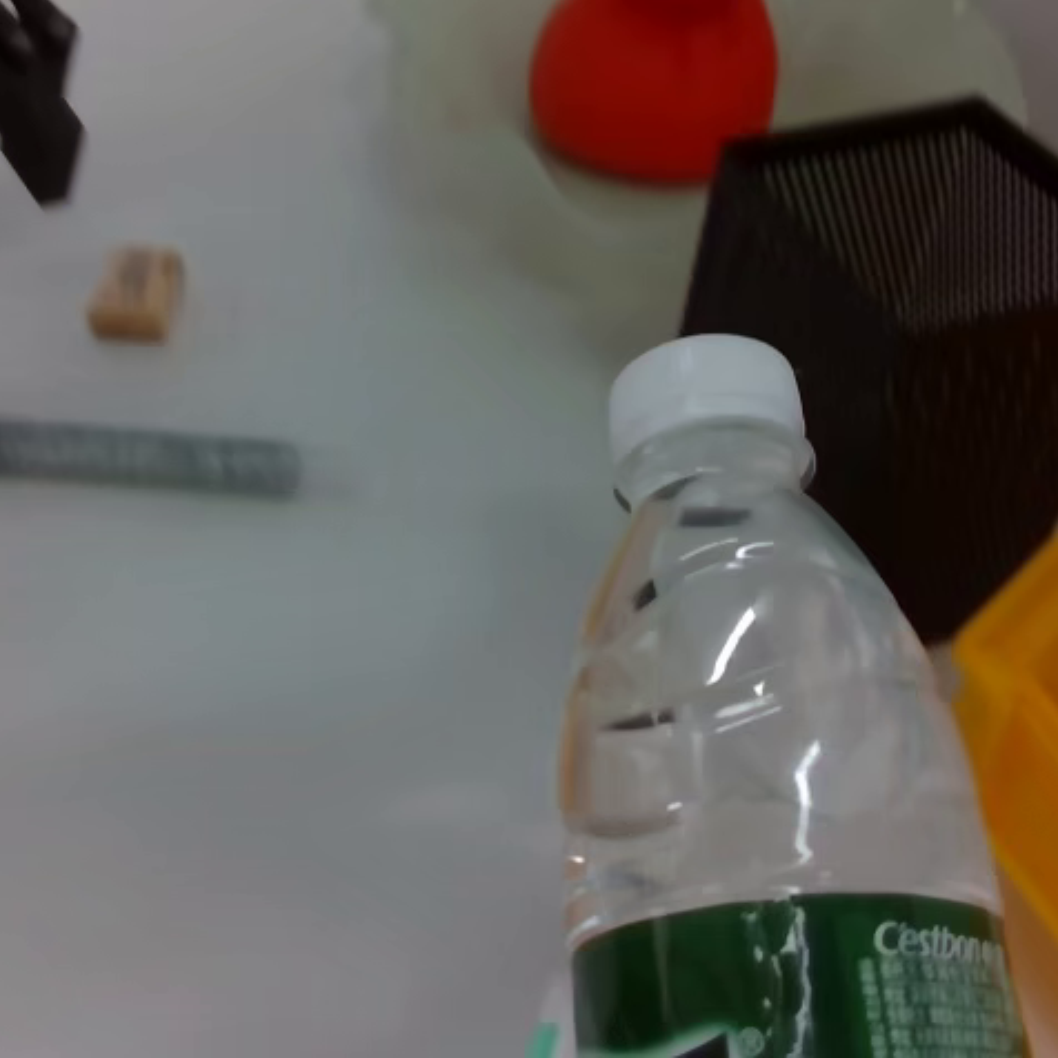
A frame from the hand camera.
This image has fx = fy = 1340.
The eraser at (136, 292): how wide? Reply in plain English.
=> The real-world width of the eraser at (136, 292) is close to 0.025 metres.
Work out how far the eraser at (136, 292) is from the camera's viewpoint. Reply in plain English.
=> Looking through the camera, the eraser at (136, 292) is about 0.404 metres away.
